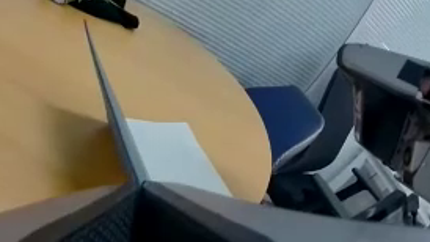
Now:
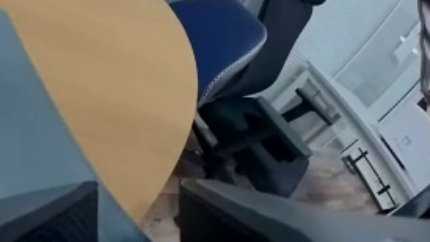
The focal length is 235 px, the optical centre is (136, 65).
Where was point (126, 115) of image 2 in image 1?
[240, 173]
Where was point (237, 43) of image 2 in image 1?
[300, 128]
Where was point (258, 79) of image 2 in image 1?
[316, 158]
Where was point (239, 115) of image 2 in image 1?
[297, 189]
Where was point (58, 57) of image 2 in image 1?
[209, 142]
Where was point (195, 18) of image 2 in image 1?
[267, 104]
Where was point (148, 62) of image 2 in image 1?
[245, 145]
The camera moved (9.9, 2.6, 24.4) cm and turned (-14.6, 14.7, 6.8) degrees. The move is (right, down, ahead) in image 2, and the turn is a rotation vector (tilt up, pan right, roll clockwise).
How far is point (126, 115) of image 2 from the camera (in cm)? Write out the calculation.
In image 1: (240, 173)
Lens distortion: too large to triangulate
Depth by eye ≈ 19.1 cm
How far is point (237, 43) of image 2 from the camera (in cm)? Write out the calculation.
In image 1: (300, 128)
Lens distortion: too large to triangulate
Depth by eye ≈ 62.9 cm
